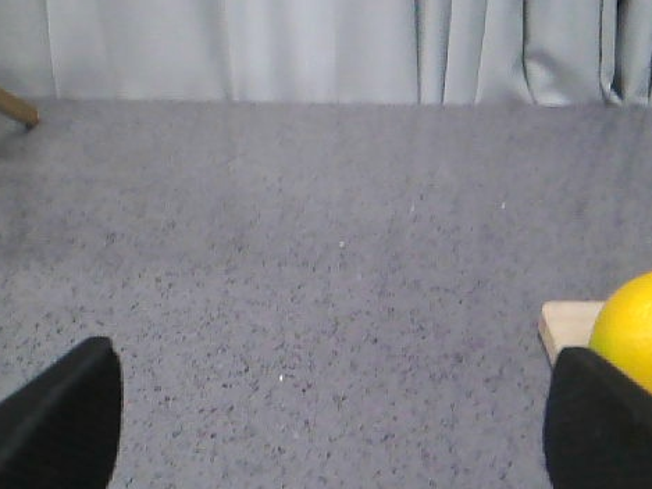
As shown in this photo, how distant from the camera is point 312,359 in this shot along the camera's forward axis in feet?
1.34

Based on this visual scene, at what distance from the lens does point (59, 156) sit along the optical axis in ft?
2.02

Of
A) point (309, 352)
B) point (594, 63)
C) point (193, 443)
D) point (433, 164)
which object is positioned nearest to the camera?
point (193, 443)

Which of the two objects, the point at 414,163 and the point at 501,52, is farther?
the point at 501,52

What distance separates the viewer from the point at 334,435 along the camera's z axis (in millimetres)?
366

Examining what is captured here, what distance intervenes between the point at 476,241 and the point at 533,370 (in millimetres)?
128

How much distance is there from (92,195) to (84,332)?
16.5 cm

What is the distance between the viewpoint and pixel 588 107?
2.247ft

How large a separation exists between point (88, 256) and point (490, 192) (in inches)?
12.34

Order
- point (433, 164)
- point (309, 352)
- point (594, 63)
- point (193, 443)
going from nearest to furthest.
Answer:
point (193, 443) < point (309, 352) < point (433, 164) < point (594, 63)

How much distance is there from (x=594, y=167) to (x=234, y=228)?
1.032 feet

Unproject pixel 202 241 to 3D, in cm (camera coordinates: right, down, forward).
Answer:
(-9.1, -0.3, 50.7)

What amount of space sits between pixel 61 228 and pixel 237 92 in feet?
0.87

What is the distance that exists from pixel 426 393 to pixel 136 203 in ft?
0.94

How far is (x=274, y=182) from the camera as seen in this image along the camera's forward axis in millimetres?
573

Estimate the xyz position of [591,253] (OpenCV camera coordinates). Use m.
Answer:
(0.189, 0.006, 0.488)

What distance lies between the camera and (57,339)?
427 mm

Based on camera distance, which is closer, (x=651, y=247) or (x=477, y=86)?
(x=651, y=247)

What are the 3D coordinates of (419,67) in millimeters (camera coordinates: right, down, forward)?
(95, -181, 689)

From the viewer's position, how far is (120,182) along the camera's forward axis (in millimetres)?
576

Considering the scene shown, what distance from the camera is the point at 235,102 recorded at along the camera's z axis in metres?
0.71

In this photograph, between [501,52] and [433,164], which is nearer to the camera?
[433,164]

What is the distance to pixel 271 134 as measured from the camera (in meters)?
0.65
